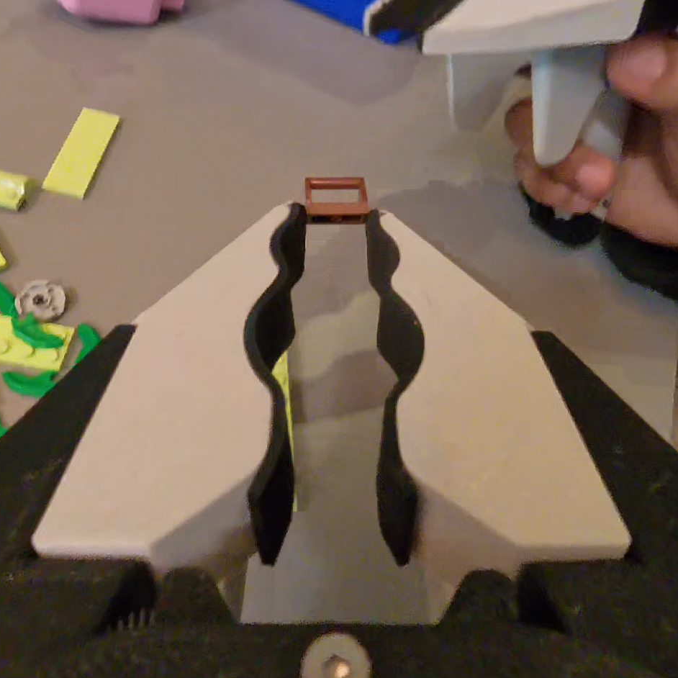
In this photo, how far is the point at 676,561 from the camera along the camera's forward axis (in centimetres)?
6.5

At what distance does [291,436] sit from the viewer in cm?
20.5

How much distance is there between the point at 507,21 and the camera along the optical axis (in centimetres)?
14.0

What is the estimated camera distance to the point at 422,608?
0.20m

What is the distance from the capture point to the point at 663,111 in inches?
7.64

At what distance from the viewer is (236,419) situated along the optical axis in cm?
8.1

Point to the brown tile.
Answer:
[334, 193]

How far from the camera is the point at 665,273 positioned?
0.27 meters

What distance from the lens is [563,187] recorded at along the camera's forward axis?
23.4 centimetres
